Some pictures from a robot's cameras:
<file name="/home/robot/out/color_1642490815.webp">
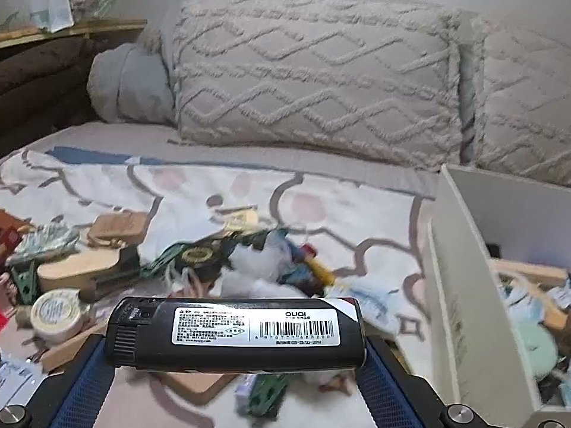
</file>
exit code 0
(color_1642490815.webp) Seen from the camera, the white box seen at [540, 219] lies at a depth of 31.8 centimeters.
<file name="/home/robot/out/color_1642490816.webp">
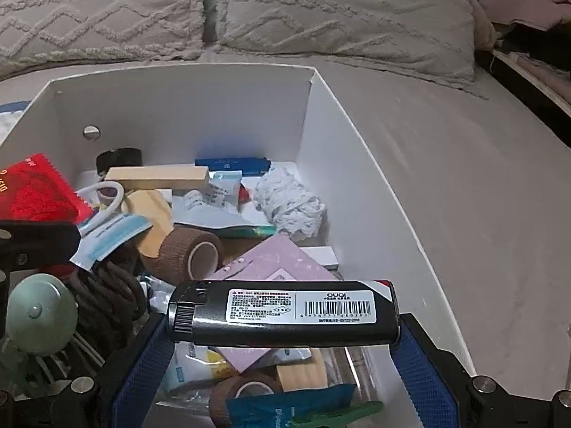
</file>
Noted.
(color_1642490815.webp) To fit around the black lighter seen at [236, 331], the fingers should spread 2.3 centimeters.
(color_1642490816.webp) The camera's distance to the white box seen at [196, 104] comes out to 29.1 centimeters.
